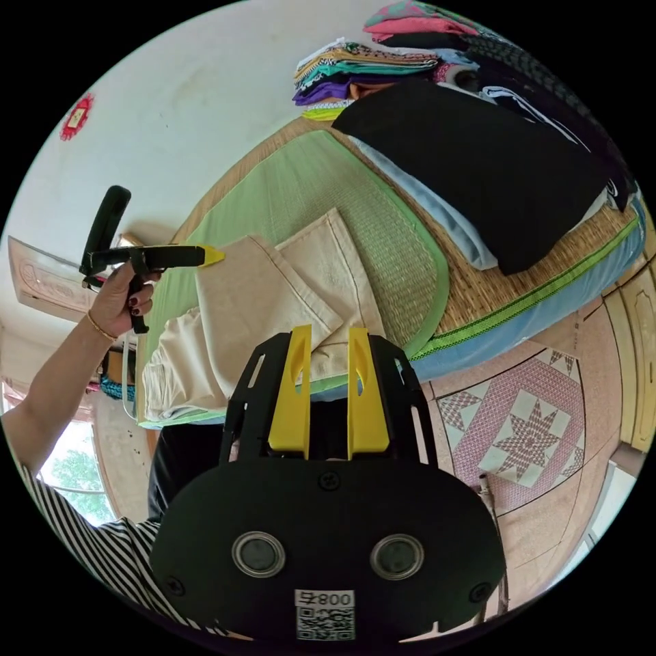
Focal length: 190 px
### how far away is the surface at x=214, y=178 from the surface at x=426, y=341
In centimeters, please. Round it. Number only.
159

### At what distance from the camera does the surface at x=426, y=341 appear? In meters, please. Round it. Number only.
0.21

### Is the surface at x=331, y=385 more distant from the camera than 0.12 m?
Yes.

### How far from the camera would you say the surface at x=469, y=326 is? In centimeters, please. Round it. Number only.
19

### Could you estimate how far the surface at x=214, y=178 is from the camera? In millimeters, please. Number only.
921

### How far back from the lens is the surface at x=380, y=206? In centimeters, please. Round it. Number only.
29

